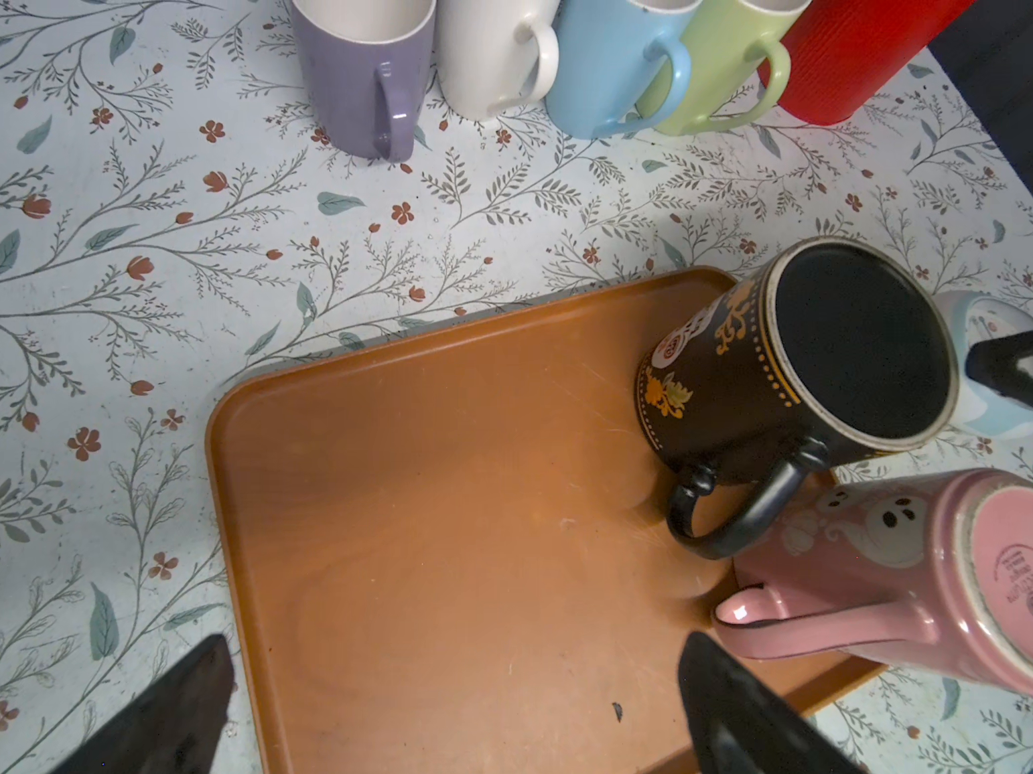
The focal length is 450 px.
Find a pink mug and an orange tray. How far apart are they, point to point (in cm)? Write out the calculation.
Pink mug: at (925, 578), depth ≈ 18.7 cm
Orange tray: at (438, 521), depth ≈ 26.7 cm
Gap in the image plane ≈ 20.6 cm
Depth gap = 26.7 − 18.7 = 8.0 cm
Total distance = √(gap in the image plane² + depth gap²) = √(20.6² + 8.0²) = 22.1 cm
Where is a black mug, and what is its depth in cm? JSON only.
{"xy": [786, 390], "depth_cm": 20.0}
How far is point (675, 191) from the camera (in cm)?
36.9
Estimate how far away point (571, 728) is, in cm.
24.9
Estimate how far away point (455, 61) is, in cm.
31.0
